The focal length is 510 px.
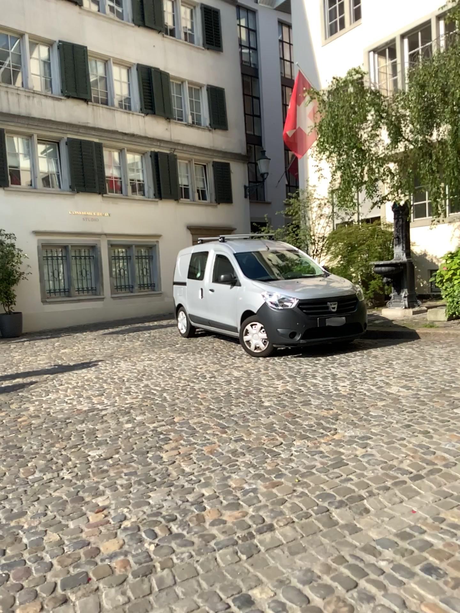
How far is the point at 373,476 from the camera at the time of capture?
10.0 ft

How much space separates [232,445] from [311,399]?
1178 mm

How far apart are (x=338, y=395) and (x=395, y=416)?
78 centimetres

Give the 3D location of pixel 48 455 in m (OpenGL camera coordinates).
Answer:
(-1.38, -1.13, -3.84)

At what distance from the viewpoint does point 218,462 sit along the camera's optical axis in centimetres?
346

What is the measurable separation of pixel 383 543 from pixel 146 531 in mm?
1189

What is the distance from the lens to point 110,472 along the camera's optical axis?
11.3ft

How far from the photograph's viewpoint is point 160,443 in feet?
12.9

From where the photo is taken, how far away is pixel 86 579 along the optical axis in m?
2.30

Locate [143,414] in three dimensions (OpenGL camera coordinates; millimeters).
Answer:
(-809, -1017, -4727)

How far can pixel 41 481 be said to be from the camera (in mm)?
3385

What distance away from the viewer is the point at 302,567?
227 cm

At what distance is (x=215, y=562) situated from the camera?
93.1 inches

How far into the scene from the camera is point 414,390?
4629 mm

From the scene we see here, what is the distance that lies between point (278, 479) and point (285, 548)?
71 centimetres

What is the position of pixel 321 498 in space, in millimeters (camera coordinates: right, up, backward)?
(505, -1085, -2857)
